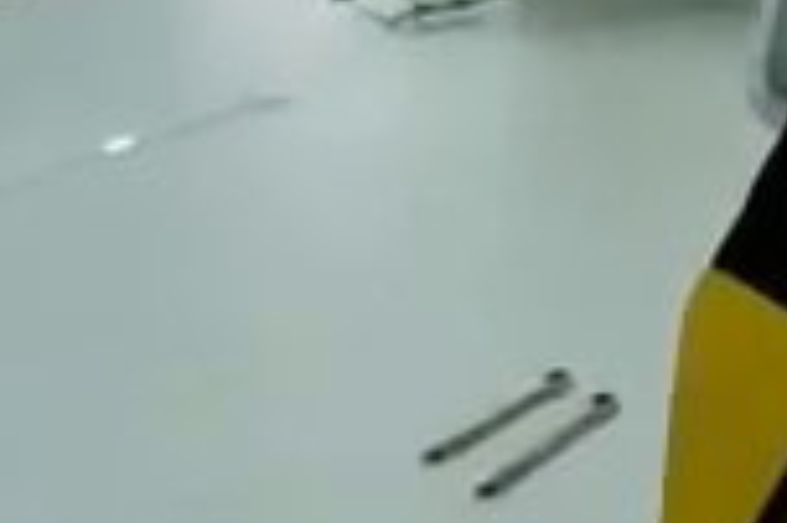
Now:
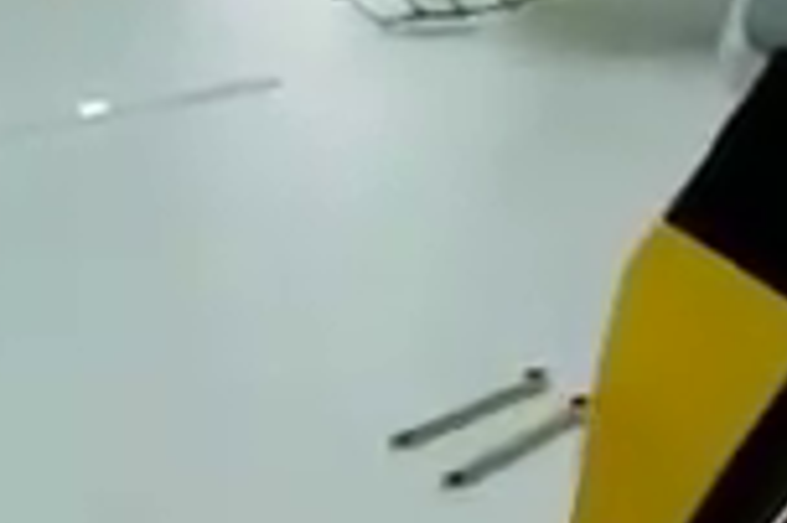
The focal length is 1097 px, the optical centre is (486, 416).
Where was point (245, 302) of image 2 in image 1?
[274, 330]
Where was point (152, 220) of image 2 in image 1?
[177, 254]
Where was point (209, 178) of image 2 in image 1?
[229, 205]
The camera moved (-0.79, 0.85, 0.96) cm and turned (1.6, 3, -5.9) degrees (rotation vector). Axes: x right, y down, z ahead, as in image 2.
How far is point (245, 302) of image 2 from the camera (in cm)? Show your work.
Same point in image 1: (274, 330)
Lens distortion: small
Corrected for the turn = (274, 330) rotated by (-1.6, -3, 5.9) degrees = (223, 335)
Parallax in y = 335 - 302 = 33 px
Pixels from centre = 335 - 416 = -81 px
Depth = (focal length · move down - pixels from centre · move ahead) / parallax = (1097 · 0.85 - (-81) · 0.96) / 33 = (932.45 - (-77.76)) / 33 = 1010.21 / 33 = 30.6 cm
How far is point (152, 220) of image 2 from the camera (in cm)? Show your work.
Same point in image 1: (177, 254)
Lens distortion: too large to triangulate
Estimated depth ≈ 35.2 cm
